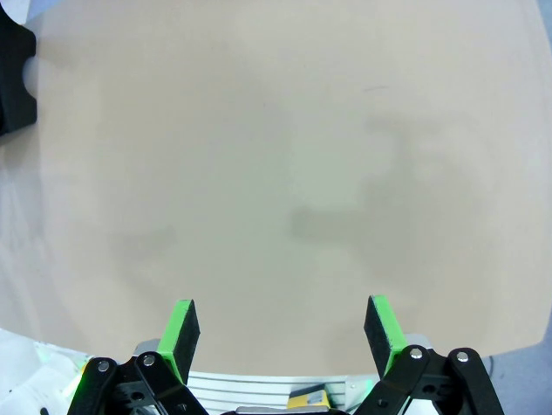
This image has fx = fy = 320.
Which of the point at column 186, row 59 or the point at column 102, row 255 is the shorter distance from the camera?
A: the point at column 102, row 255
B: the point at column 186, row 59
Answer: B
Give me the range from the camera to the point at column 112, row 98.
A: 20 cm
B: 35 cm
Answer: B
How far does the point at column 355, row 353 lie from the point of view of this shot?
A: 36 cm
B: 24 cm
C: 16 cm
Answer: A
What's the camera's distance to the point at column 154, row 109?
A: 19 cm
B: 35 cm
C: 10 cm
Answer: B
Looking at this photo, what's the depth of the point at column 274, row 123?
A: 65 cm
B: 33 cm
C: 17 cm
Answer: B
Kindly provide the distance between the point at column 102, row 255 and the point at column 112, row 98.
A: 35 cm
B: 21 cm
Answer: B
